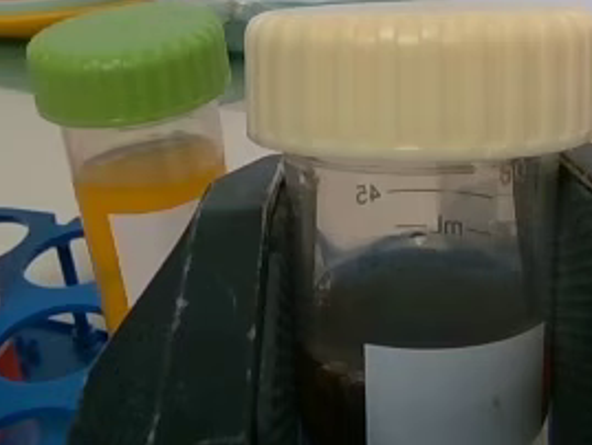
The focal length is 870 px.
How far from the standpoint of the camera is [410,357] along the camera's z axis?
0.079m

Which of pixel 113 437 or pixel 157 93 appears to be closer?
pixel 113 437

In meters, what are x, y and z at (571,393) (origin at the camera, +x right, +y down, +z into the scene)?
(0.026, 0.016, 0.083)

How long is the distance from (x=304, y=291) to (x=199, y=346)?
0.021 m

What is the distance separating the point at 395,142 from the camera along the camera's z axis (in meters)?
0.074

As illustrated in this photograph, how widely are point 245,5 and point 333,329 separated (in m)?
0.499

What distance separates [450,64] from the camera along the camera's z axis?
73 millimetres

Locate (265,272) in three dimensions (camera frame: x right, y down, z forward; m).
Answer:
(-0.003, 0.004, 0.075)

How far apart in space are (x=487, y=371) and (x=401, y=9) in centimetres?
3.4

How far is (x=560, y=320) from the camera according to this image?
0.086 meters

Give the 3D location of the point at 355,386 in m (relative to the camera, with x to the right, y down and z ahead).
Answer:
(0.006, 0.015, 0.081)

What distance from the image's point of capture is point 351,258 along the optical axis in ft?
0.266

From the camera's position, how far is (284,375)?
0.077 metres

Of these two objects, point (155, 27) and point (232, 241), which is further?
point (155, 27)

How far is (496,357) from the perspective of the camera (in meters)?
0.080

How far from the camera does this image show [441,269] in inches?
3.10

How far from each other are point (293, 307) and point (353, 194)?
0.043ft

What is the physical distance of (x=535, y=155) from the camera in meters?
0.077
